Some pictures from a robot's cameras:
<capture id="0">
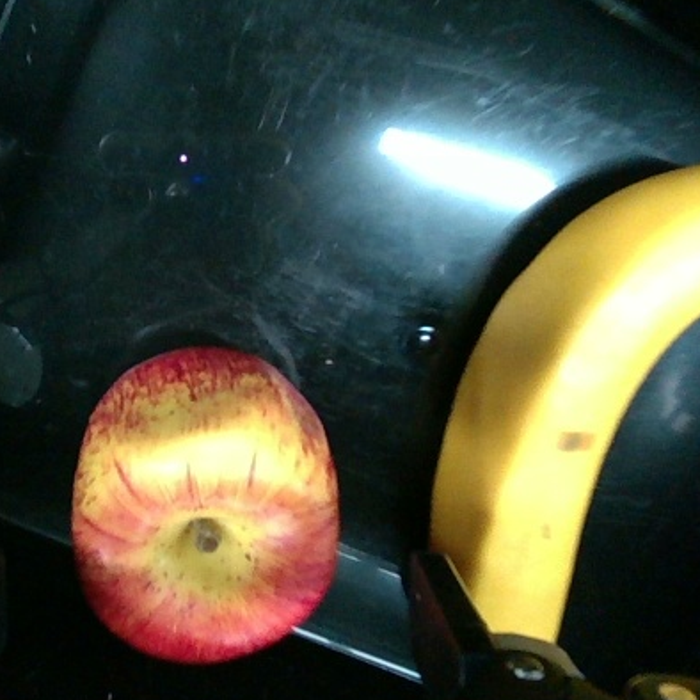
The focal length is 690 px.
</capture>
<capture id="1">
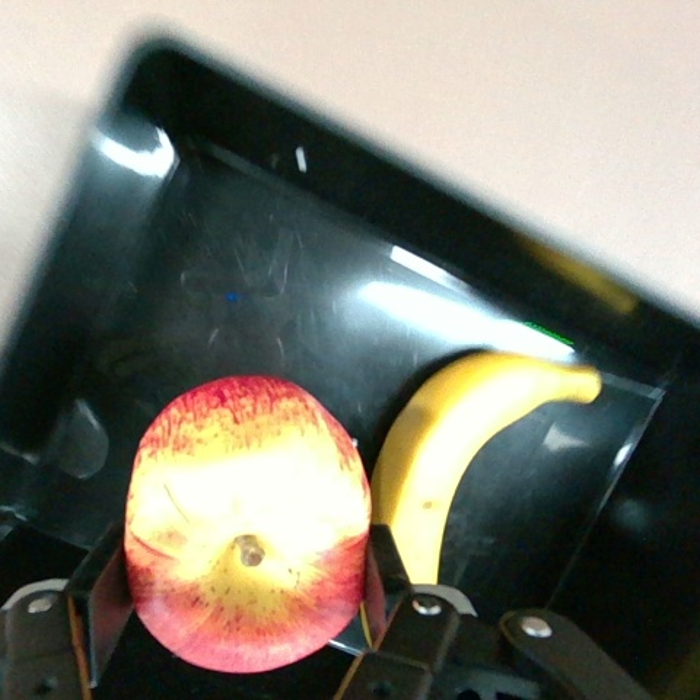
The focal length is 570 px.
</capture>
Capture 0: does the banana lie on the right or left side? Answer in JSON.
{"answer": "right"}
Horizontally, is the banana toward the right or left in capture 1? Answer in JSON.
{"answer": "right"}
